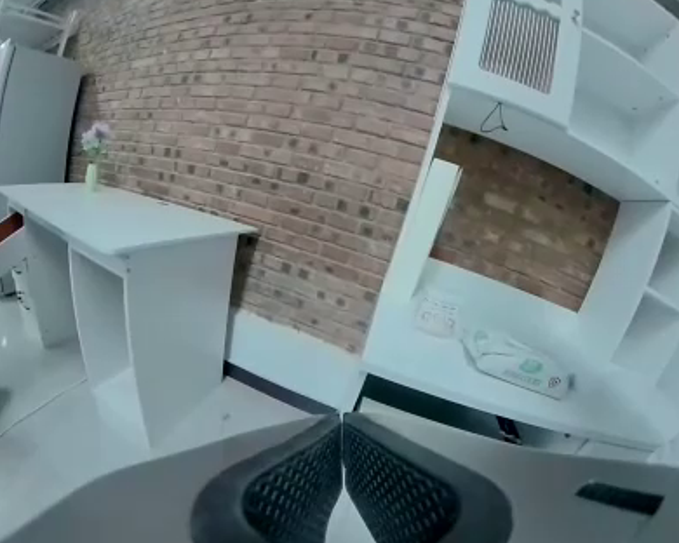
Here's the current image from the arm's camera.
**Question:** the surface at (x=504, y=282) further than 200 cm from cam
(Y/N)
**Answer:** N

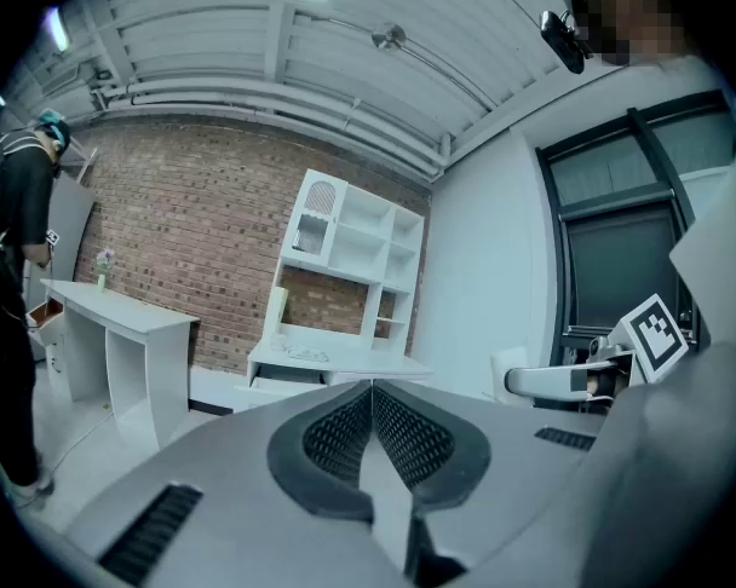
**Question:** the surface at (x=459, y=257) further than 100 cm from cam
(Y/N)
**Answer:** Y

